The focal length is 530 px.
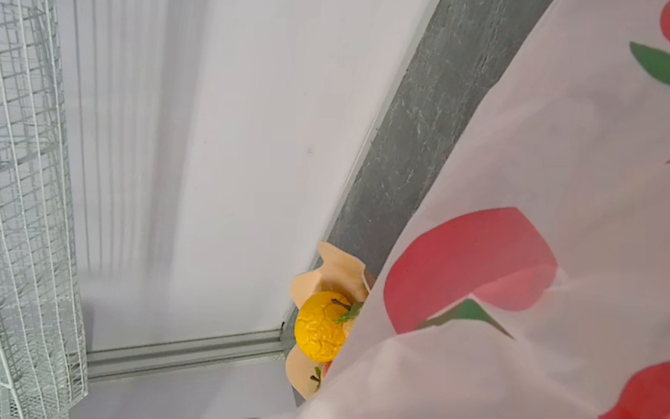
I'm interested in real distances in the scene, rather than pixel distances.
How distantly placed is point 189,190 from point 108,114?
0.11 m

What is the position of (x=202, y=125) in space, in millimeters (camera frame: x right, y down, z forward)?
(-118, -69, 538)

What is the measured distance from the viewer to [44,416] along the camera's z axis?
54.0 cm

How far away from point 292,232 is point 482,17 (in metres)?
0.38

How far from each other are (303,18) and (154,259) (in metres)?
0.34

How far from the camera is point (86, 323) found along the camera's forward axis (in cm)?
73.4

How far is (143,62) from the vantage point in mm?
480

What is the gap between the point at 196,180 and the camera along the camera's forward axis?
588mm

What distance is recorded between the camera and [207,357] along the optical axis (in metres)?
0.84

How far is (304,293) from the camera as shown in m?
0.55

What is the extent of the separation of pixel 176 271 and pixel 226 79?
0.935ft

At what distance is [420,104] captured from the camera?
0.46 metres

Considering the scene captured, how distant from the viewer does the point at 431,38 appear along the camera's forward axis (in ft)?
1.47

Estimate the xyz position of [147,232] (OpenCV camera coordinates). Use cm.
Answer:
(-20.2, 2.9, 63.2)

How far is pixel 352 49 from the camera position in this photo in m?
0.51

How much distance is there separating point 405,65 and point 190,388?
57.9 cm

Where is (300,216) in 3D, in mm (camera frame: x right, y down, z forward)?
(-37, 11, 673)

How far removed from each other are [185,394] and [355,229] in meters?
0.42
